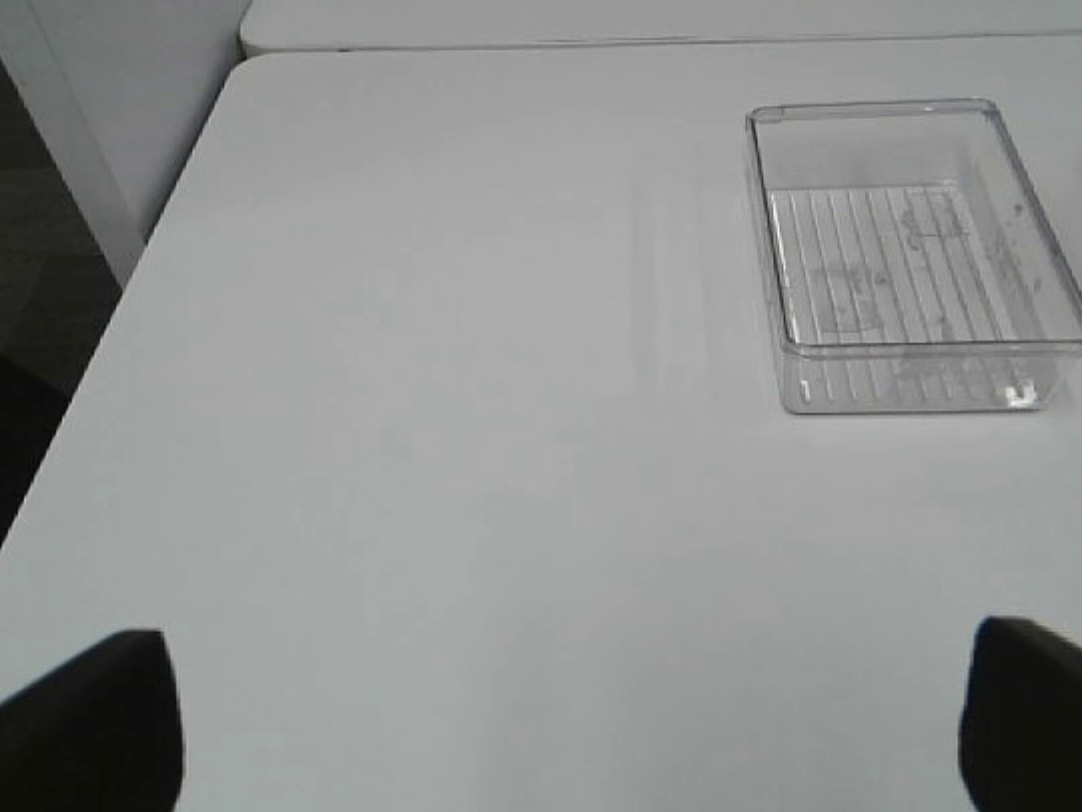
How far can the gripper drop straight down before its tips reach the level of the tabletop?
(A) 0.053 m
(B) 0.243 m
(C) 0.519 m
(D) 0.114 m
B
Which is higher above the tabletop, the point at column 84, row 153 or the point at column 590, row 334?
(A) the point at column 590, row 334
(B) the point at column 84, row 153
B
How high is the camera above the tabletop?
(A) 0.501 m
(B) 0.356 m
B
